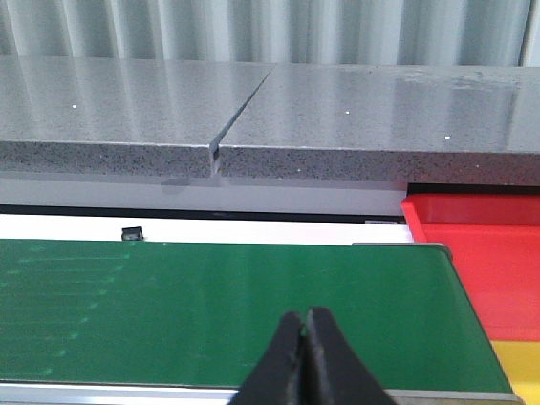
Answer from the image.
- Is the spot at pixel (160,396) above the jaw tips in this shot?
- no
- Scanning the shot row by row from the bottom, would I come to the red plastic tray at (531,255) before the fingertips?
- no
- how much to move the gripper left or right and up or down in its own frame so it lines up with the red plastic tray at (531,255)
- right by 23.4 cm, down by 14.0 cm
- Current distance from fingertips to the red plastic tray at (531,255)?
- 44.7 cm
